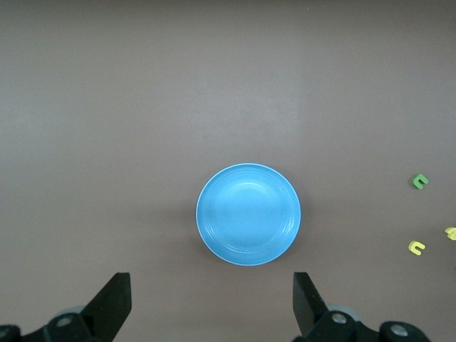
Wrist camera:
Still short of the round mid-blue plate at (x=247, y=206) after the jaws advance 30 inches straight ahead? (Y/N)
=> N
how much do we shift the wrist sideways to center the fingers on the round mid-blue plate at (x=247, y=206)
=> 1.7 inches to the right.
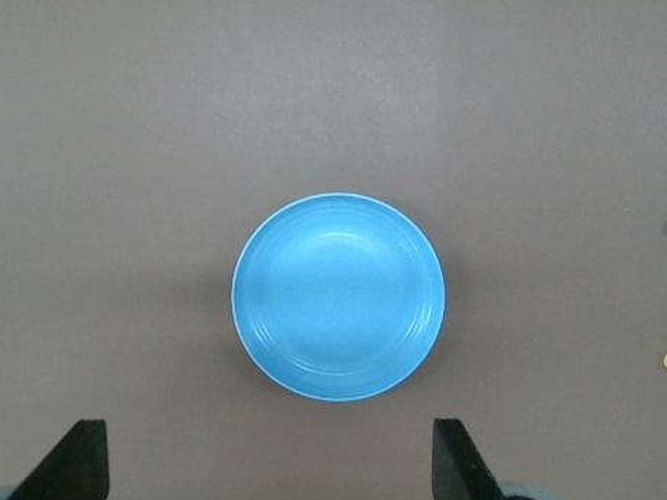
Still short of the round mid-blue plate at (x=338, y=281) after the jaws advance 10 inches straight ahead? (Y/N)
=> Y
how much do we shift the wrist sideways to center the fingers on the round mid-blue plate at (x=338, y=281)
=> 1.6 inches to the right.
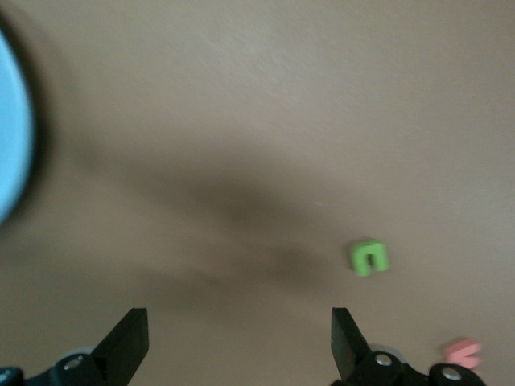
Still short of the blue plate at (x=17, y=116) after the jaws advance 0.7 inches straight ahead? (Y/N)
=> Y
how much do we shift the wrist sideways to center the fingers on the blue plate at (x=17, y=116)
=> 5.4 inches to the left.
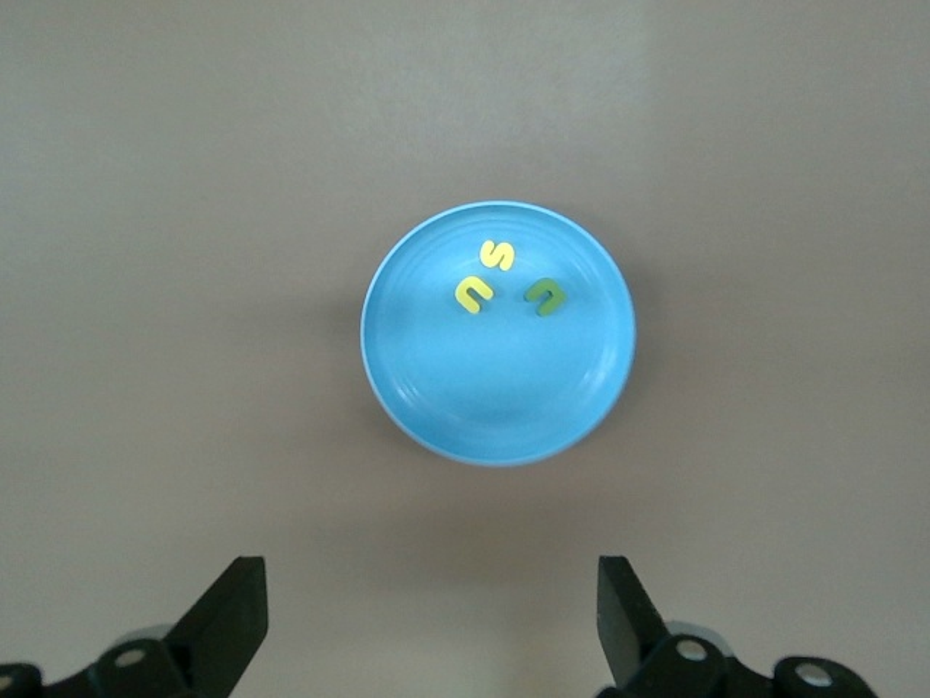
Still short of the round mid-blue plate at (x=499, y=323) after the jaws advance 4.6 inches straight ahead? (Y/N)
=> Y
how much do we shift the wrist sideways to center the fingers on the round mid-blue plate at (x=499, y=323)
=> 1.2 inches to the right.
